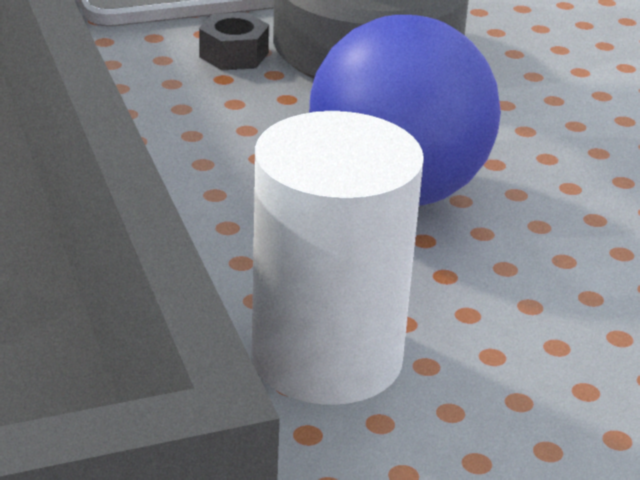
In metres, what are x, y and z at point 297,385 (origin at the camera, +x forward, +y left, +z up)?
(0.390, 0.006, -0.042)

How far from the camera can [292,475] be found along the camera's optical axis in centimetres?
36.7

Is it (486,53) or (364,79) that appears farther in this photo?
(486,53)

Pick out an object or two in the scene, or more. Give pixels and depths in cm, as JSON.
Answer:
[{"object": "nut", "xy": [234, 41], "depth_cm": 55.3}, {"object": "ball", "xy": [417, 93], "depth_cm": 43.7}]

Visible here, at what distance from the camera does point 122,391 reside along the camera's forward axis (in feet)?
1.229

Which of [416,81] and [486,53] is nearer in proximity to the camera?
[416,81]

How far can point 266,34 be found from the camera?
0.566 meters

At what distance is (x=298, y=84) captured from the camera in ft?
1.814

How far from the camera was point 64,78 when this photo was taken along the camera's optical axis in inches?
15.35

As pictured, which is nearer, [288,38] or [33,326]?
[33,326]

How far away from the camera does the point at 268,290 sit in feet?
1.246

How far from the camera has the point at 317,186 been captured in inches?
14.02

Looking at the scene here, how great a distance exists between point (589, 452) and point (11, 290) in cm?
18.2

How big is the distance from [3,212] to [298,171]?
142mm

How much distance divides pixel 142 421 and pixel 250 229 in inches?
7.76

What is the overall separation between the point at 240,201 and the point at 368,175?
124 millimetres

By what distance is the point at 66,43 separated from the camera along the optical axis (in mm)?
408

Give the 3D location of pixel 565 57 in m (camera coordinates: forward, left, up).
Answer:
(0.584, -0.105, 0.078)
